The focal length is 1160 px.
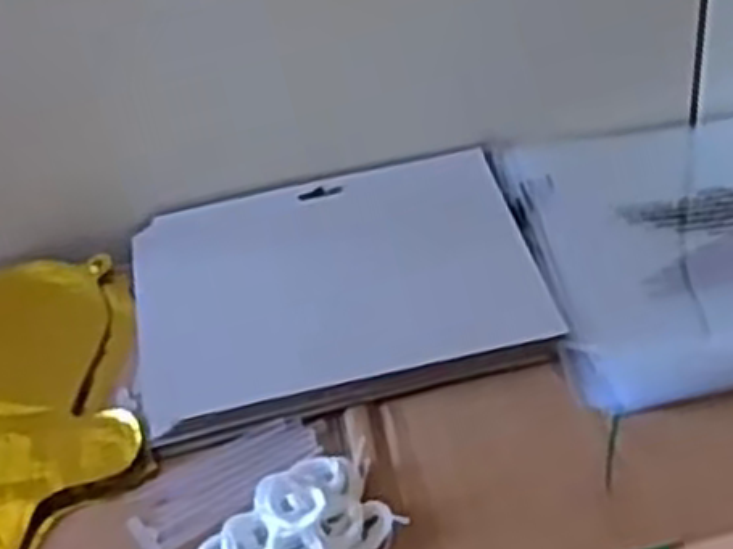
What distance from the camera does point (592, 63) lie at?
2.402 feet

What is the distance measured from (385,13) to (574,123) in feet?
0.456

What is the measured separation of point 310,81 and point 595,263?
237 mm

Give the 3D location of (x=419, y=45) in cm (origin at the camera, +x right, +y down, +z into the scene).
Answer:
(3.4, -14.6, 74.2)

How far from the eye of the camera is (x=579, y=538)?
494 mm

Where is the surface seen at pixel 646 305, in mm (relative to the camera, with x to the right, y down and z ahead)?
(142, 15, 582)

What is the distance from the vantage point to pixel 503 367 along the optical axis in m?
0.571

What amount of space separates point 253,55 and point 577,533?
0.379 m

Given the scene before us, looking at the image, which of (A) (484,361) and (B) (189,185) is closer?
(A) (484,361)

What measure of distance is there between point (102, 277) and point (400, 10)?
251 millimetres

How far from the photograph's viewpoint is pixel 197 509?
529mm

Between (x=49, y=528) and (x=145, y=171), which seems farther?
(x=145, y=171)

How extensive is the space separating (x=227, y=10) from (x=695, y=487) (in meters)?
0.406

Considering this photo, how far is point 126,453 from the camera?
0.551m

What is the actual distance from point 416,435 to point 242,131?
0.274 m

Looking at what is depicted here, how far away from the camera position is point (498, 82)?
29.39 inches

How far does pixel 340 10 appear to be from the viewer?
2.408 feet

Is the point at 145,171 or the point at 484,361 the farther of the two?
the point at 145,171

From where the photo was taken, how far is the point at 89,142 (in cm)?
71.4

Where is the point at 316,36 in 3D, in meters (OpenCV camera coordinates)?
(-0.031, -0.150, 0.737)

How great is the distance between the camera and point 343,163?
29.69 inches
